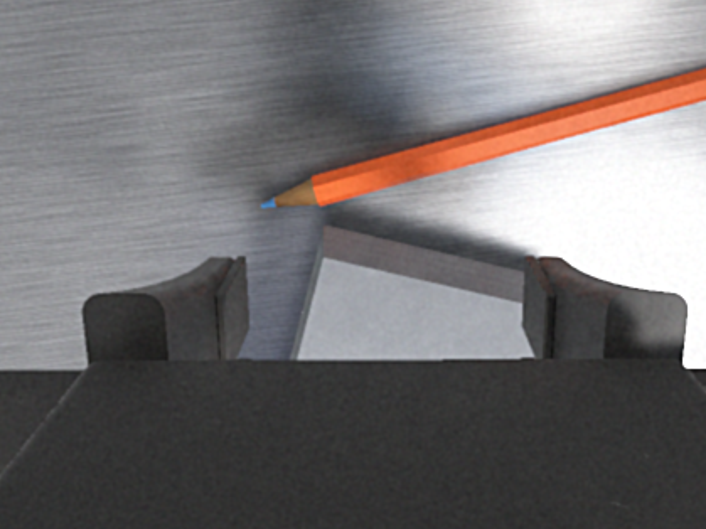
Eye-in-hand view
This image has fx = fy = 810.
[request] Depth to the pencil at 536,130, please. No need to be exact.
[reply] It's roughly 18 centimeters from the lens.
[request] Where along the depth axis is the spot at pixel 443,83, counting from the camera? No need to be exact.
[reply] Around 18 centimeters.
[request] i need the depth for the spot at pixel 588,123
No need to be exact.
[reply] Around 18 centimeters.
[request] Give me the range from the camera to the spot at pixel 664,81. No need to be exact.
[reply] Looks like 18 centimeters.
